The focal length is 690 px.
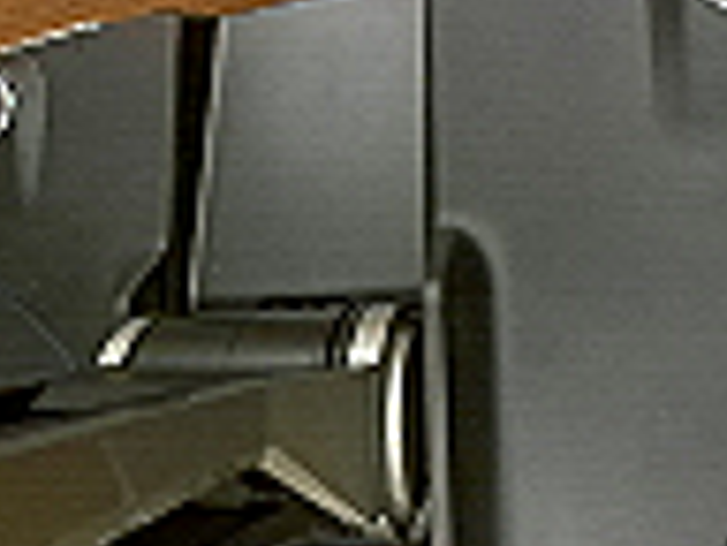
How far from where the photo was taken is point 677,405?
1.230 feet

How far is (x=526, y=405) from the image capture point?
0.39 m

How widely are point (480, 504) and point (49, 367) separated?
0.33m

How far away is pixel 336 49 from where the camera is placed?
509 mm

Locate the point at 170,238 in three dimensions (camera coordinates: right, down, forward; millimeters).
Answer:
(-137, -24, 481)

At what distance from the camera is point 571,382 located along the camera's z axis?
386mm

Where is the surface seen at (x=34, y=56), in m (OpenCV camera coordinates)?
(-0.263, -0.173, 0.543)

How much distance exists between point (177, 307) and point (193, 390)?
10.58 inches

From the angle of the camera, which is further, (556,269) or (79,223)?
(79,223)

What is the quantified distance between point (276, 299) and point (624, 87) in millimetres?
254

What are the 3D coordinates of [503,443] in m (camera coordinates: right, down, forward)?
(0.078, 0.096, 0.385)

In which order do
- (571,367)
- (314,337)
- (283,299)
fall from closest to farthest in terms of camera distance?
1. (314,337)
2. (571,367)
3. (283,299)

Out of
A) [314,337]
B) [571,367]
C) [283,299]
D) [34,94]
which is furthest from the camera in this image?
[34,94]

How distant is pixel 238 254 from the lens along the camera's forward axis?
492mm

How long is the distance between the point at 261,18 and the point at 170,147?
5.10 inches

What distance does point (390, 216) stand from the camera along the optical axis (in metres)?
0.46

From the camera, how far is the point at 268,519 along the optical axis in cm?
26.9

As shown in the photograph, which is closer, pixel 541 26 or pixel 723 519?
pixel 723 519

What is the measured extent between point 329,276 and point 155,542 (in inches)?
9.47

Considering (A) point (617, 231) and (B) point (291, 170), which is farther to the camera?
(B) point (291, 170)

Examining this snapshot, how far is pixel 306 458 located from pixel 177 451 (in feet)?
0.29

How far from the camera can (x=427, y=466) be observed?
1.187 feet

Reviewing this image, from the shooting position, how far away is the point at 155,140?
0.49 m
